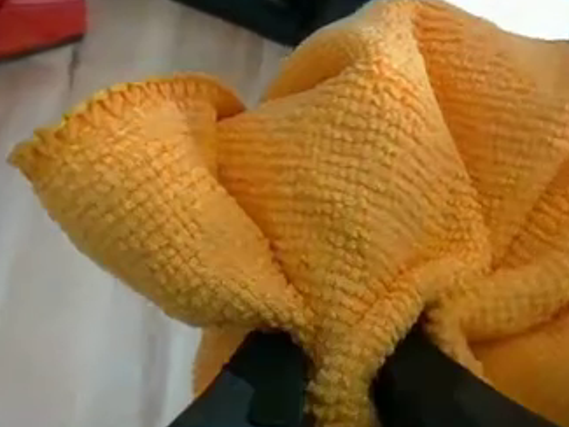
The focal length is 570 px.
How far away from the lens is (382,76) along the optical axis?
0.088 metres

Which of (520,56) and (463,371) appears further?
(520,56)

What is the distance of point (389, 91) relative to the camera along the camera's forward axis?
0.285ft

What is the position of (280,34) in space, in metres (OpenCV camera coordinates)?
(-0.003, -0.134, 0.426)

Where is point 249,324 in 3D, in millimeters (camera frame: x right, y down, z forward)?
(-5, 16, 83)

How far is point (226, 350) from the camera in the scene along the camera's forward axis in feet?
0.287

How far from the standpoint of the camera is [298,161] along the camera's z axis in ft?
0.286

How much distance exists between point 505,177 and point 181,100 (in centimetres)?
5.3

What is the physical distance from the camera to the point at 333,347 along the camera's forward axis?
0.078m

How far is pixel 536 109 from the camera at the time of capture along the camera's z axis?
3.59 inches

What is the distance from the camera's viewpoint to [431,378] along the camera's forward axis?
0.238 ft

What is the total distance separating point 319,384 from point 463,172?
4.1 cm

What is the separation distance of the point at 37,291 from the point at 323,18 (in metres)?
0.276

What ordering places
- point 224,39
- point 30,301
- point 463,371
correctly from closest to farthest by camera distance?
1. point 463,371
2. point 30,301
3. point 224,39

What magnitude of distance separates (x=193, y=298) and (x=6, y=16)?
28.9 cm

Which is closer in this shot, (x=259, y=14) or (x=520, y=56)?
(x=520, y=56)

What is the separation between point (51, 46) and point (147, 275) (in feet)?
1.009

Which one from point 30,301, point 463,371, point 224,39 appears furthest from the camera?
point 224,39

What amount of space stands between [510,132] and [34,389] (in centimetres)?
24.5

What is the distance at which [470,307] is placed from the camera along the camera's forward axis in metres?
0.086

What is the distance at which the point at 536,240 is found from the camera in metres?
0.091

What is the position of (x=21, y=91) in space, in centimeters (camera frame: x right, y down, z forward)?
(-14.8, -6.8, 32.1)

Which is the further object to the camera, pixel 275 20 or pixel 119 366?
pixel 275 20
